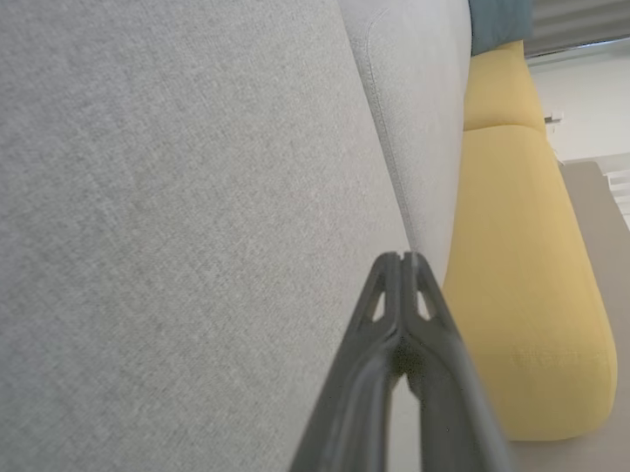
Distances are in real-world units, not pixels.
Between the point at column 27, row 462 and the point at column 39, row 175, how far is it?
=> Approximately 0.080 m.
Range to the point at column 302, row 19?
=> That's 0.292 m.
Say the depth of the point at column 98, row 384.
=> It's 0.148 m away.
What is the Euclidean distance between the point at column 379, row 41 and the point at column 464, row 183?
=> About 0.787 m apart.
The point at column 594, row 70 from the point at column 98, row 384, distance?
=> About 3.374 m apart.
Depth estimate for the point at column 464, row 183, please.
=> The depth is 1.285 m.
